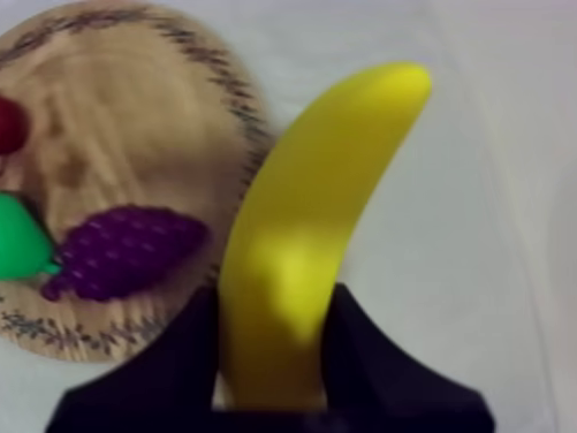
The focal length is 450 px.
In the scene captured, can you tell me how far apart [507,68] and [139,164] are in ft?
1.125

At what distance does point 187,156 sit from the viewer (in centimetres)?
34.6

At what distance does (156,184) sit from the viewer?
0.340 meters

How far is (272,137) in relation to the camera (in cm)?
35.5

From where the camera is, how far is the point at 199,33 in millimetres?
350

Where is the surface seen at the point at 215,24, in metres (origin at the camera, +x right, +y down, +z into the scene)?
(-0.063, -0.168, 0.362)

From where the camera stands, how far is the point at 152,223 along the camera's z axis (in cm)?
29.9

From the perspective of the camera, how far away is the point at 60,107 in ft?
1.072

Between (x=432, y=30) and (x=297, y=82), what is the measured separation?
164mm

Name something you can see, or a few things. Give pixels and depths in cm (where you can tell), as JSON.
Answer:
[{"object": "round wooden board", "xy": [96, 92], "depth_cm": 33.4}, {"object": "yellow banana", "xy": [320, 230]}]

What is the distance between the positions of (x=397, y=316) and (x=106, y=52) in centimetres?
34.2

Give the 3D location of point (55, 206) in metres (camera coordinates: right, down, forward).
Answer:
(-0.184, -0.008, 0.321)

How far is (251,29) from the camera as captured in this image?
370 mm

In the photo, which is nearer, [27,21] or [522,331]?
[27,21]

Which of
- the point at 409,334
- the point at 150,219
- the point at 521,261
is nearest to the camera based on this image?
the point at 150,219

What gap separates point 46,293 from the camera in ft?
0.917

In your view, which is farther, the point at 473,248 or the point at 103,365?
the point at 473,248

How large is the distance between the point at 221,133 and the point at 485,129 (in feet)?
0.860
